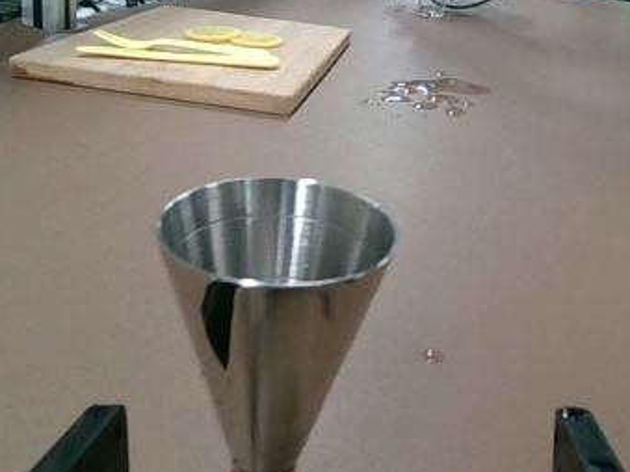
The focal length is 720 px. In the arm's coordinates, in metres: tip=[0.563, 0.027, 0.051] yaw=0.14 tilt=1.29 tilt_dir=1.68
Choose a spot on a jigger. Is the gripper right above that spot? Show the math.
Jigger: at (277, 261)
Where the gripper would land: (344, 421)
Gap right in the image ≈ -0.019 m
Gap up in the image ≈ 0.012 m
Image right, in the arm's axes = (cos(yaw), sin(yaw)) = (cos(0.14), sin(0.14)) = (0.990, 0.140)
Image up, in the arm's axes = (-sin(yaw), cos(yaw)) = (-0.140, 0.990)
Move = gap right · image right + gap up · image up = -0.019 · (0.990, 0.140) + 0.012 · (-0.140, 0.990) = (-0.020, 0.009) m
Target = tip + move = (0.563, 0.027) + (-0.020, 0.009) = (0.543, 0.036) m
Length of the move = √((-0.020)² + 0.009²) = 0.022 m
Lined up (within 0.02 m)? 0.022 ≥ 0.02, so no
